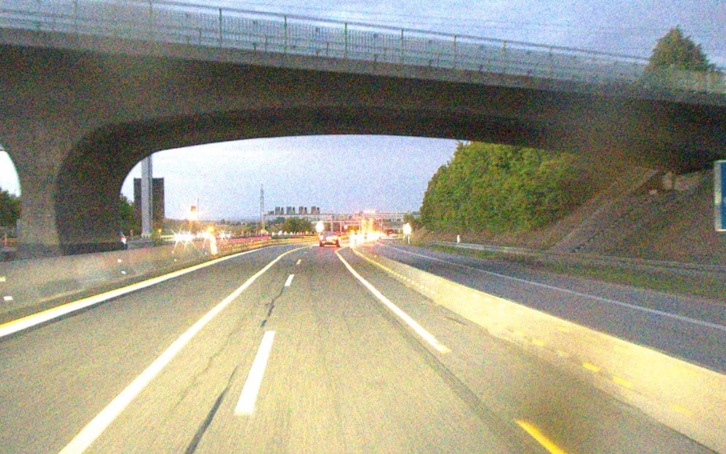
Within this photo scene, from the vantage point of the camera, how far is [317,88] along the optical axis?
116ft

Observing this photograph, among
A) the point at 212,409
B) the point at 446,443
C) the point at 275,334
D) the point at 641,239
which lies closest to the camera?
the point at 446,443

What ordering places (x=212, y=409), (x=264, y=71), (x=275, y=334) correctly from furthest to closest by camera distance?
1. (x=264, y=71)
2. (x=275, y=334)
3. (x=212, y=409)

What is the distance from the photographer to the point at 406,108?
37.3 metres

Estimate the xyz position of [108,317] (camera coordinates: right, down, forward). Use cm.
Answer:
(-426, 144, 1501)

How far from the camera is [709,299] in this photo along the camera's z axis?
71.2ft

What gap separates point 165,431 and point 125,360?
3.67 meters

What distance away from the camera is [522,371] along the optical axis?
1004cm

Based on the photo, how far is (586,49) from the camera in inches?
1560

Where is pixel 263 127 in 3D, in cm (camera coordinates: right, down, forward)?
(-458, -435, 4168)

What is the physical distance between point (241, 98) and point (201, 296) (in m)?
15.0

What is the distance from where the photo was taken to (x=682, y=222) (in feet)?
133

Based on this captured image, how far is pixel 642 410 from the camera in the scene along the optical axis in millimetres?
7960

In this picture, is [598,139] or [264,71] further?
[598,139]

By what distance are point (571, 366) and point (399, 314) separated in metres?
6.52

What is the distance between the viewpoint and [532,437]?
686cm

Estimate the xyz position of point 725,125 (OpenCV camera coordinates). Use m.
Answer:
(18.40, -4.91, 47.31)

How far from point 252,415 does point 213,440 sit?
0.83 meters

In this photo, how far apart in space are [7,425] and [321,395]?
283 centimetres

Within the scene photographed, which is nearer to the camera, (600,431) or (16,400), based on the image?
(600,431)

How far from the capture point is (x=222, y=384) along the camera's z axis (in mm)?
8834

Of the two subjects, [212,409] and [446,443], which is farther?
[212,409]

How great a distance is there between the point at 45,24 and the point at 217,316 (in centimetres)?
1639
